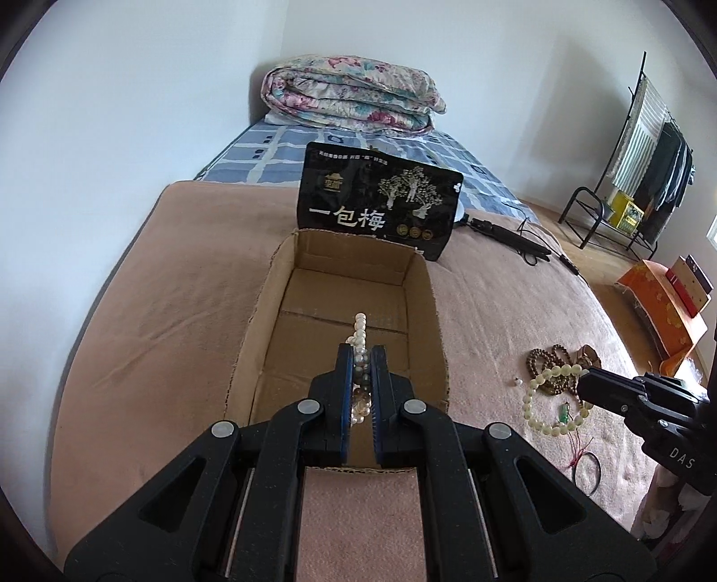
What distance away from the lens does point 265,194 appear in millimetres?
493

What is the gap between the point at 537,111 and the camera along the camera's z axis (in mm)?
1315

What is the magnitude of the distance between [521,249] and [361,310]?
42.7 cm

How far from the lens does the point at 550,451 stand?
0.231 metres

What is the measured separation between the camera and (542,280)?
485mm

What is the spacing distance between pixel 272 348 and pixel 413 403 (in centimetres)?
22.8

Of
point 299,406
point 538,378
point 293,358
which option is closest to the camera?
point 299,406

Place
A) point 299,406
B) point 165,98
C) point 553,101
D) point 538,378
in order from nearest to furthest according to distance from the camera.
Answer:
point 299,406, point 538,378, point 165,98, point 553,101

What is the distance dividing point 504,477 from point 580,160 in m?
2.519

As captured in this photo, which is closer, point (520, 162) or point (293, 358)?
point (293, 358)

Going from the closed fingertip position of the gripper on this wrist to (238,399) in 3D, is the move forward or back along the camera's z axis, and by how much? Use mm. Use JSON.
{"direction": "forward", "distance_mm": 61}

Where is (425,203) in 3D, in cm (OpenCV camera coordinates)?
(9.9, -11.9, 39.6)

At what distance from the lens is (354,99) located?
0.917 metres

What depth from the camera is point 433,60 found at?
44.93 inches

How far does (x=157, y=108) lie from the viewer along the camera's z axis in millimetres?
323

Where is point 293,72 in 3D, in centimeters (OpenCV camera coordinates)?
(-24.2, -77.2, 78.1)

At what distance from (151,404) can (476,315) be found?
0.424 metres

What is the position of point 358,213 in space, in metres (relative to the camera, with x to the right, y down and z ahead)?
(-0.001, -0.101, 0.396)

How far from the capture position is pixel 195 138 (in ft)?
1.698

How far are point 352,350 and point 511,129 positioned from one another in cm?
197.0

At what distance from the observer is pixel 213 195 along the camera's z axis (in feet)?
1.501

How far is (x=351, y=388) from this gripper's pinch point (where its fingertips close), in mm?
39

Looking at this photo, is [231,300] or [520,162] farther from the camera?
[520,162]

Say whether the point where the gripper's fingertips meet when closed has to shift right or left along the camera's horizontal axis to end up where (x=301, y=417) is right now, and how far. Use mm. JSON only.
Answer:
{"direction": "left", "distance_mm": 17}

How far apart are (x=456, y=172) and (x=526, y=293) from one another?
25.4 centimetres

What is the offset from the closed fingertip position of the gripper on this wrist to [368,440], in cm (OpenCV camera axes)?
(0.8, 11.0, 9.3)

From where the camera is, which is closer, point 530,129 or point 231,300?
point 231,300
